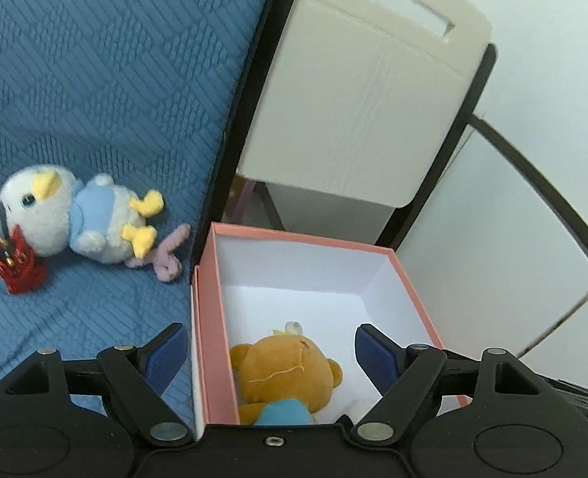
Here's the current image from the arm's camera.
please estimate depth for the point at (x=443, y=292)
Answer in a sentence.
From the viewpoint of this photo, the point at (x=443, y=292) is 0.595 m away.

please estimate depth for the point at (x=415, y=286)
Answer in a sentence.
From the viewpoint of this photo, the point at (x=415, y=286) is 0.671 m away.

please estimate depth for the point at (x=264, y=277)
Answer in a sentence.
From the viewpoint of this photo, the point at (x=264, y=277) is 0.560 m away.

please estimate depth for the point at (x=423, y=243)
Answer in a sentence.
From the viewpoint of this photo, the point at (x=423, y=243) is 0.673 m away.

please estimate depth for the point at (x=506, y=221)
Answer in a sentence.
From the viewpoint of this photo, the point at (x=506, y=221) is 0.493 m away.

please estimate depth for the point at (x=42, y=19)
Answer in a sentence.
From the viewpoint of this photo, the point at (x=42, y=19) is 0.293 m away.

